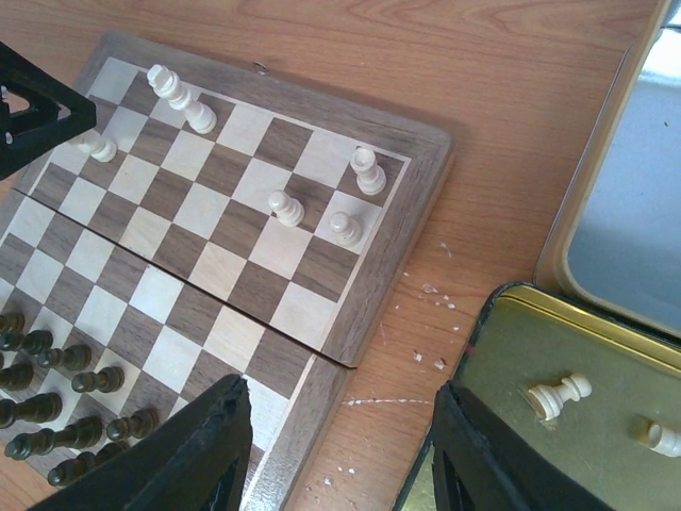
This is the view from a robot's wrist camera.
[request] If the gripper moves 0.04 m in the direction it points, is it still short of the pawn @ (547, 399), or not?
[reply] Yep
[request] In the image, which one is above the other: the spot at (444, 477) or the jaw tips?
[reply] The jaw tips
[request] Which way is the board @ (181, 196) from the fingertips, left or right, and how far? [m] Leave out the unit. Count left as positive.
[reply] 0.107
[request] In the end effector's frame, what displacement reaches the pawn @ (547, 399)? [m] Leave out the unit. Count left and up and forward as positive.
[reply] [-0.099, -0.085, 0.078]
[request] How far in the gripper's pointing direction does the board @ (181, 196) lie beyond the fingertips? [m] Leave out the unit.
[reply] 0.186
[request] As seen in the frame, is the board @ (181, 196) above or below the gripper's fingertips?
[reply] Above
